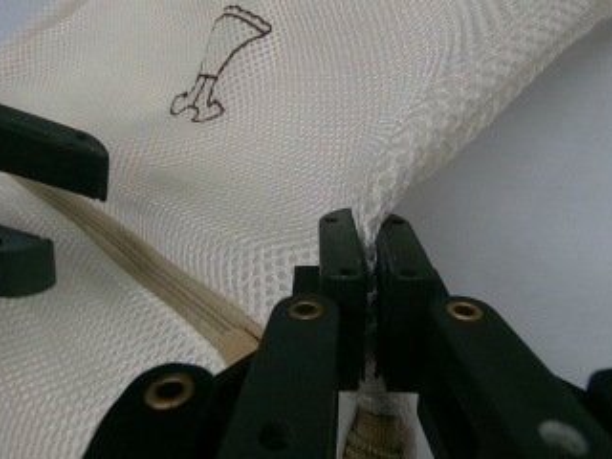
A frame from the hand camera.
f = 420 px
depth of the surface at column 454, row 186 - 16.9 centimeters
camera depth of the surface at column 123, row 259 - 18.2 centimeters
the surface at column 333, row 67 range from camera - 20.7 centimeters
